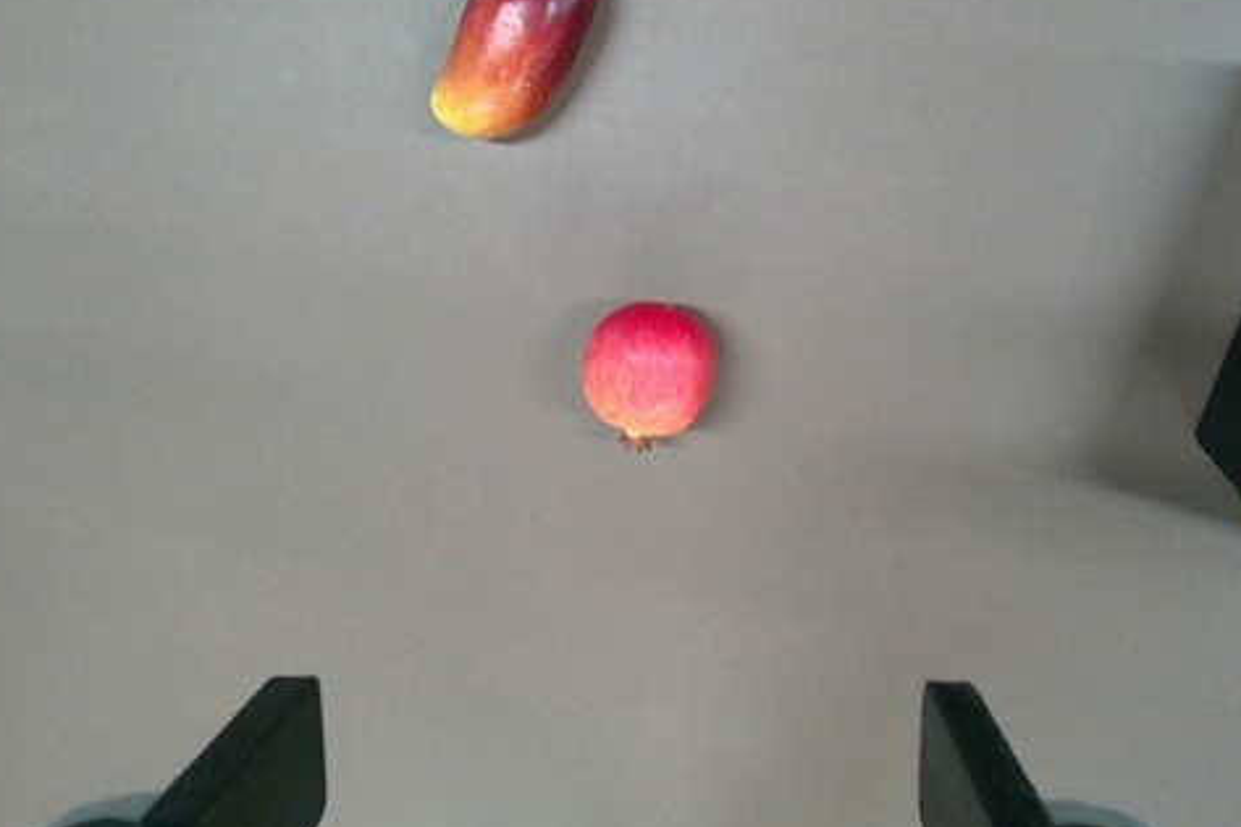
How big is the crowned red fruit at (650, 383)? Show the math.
Actual size ≈ 7.9 cm
Endpoints: (650, 303), (650, 442)
Size in pixels = 442 - 303 = 139 px
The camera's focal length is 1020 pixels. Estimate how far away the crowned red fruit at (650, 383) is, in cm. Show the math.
Distance from the camera = focal length × actual size / size in pixels = 1020 × 7.9 / 139 = 58.0 cm
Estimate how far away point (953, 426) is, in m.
0.616
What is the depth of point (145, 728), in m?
0.738
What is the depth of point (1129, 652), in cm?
62.6
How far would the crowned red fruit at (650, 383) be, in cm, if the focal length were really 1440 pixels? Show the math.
Distance from the camera = focal length × actual size / size in pixels = 1440 × 7.9 / 139 = 81.8 cm
